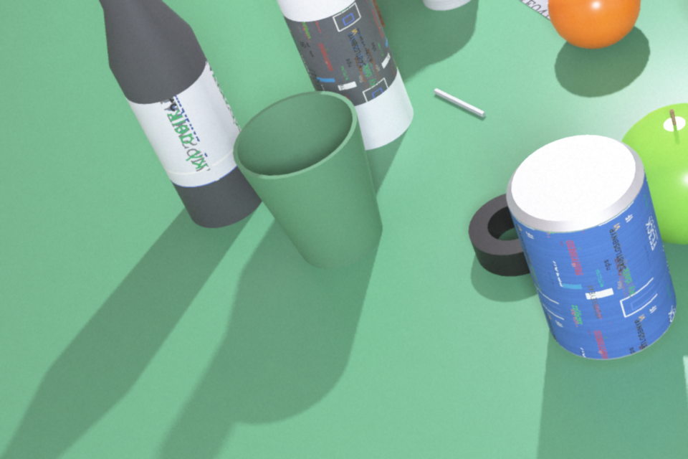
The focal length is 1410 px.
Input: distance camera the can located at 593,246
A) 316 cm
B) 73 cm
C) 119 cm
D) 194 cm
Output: B
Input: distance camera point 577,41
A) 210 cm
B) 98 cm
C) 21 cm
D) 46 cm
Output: B
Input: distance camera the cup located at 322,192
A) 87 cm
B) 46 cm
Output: A
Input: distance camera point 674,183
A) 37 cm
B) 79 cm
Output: B
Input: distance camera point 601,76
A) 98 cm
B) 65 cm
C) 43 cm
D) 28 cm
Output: A
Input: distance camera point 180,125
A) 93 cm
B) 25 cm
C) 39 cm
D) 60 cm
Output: A
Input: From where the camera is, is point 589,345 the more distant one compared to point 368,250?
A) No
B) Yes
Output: A
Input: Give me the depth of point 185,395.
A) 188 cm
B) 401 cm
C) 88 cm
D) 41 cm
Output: C
